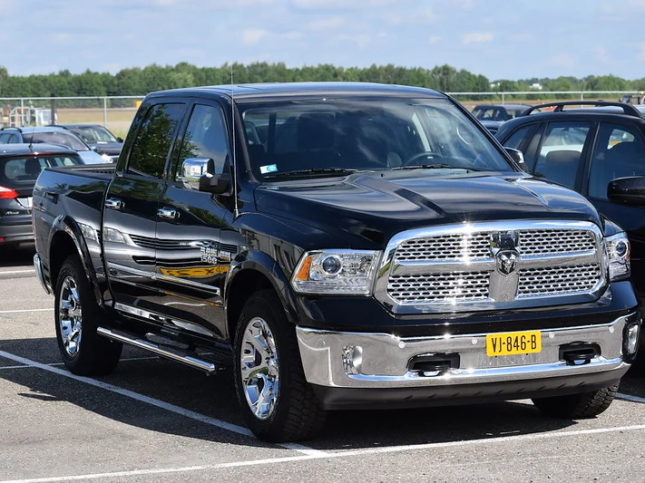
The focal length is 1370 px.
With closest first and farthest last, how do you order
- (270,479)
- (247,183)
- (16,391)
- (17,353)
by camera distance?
1. (270,479)
2. (247,183)
3. (16,391)
4. (17,353)

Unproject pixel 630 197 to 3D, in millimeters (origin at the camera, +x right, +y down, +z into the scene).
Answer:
(2033, -293, 9027)

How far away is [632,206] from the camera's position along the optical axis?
9144 mm

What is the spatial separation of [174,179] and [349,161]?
1.28 metres

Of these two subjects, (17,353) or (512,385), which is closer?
(512,385)

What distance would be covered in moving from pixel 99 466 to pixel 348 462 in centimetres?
130

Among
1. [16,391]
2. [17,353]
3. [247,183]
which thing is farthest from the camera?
[17,353]

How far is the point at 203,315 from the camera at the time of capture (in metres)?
8.39

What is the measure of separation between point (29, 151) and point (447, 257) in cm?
1356

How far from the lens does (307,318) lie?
7035 mm

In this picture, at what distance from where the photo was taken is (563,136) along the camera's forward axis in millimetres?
10223

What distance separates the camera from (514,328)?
7.15 metres

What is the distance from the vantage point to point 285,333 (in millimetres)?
7227

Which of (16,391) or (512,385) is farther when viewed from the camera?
(16,391)

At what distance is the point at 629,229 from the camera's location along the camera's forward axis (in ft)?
29.8

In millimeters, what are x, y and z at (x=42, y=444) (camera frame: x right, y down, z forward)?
(-1583, 1148, 7741)

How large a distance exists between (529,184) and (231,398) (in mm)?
2549

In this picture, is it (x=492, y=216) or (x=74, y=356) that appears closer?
(x=492, y=216)

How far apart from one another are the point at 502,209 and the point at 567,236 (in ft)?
1.38

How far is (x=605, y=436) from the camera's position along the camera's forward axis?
7.62 m

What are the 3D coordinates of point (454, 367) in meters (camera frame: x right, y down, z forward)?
(0.68, 0.65, 7.05)

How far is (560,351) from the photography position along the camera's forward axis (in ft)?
23.8

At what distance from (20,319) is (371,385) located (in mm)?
7383
